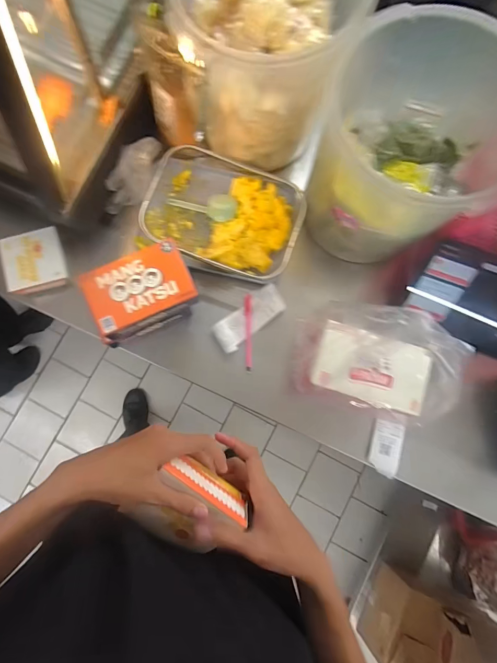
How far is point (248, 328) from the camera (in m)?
0.66
